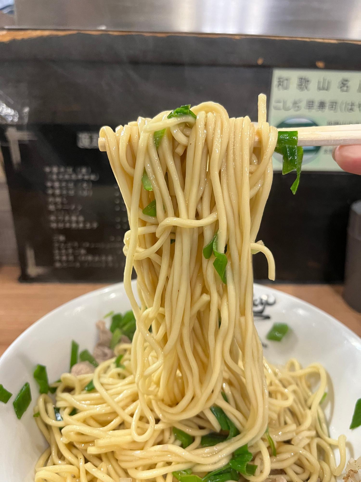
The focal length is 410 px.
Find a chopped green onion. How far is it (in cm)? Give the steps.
Pixel: (290, 154)
Edges: (286, 130), (295, 192)
Apparent size = √((295 − 286)² + (192 − 130)²) = 63 px
Actual size ≈ 3.0 cm
Depth = focal length × actual size / apparent size = 410 × 3.0 / 63 = 19.5 cm
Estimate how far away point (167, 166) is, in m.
0.191
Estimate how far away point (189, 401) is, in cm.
22.6
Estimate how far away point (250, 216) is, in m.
0.199
